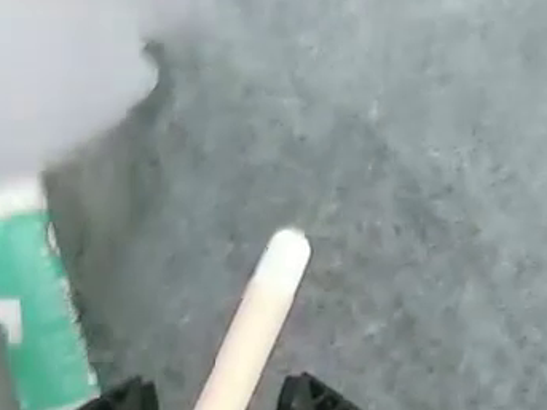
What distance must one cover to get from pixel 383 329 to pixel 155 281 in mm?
59

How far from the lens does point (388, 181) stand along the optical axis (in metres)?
0.18

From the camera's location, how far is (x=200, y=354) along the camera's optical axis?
7.02 inches

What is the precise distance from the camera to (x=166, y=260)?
0.18 m

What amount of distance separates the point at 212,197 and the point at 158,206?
0.01 metres

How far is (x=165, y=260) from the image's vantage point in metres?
0.17

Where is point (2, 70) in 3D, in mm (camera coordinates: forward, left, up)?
(166, 63, 31)

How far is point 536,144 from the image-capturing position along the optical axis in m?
0.19

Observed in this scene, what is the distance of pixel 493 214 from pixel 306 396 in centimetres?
9.6

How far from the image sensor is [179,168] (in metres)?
0.17

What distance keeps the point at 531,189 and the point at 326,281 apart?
0.188 ft

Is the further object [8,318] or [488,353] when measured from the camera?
[488,353]

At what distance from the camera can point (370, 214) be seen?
184 millimetres

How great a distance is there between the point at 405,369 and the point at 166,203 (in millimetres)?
75

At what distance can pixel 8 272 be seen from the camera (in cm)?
16.0

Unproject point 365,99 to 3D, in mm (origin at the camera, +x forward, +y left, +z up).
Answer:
(182, -22, 26)

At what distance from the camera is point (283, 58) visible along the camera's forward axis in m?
0.18

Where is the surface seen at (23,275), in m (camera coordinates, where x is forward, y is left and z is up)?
(0.160, 0.057, -0.016)

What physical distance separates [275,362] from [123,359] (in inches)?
1.50
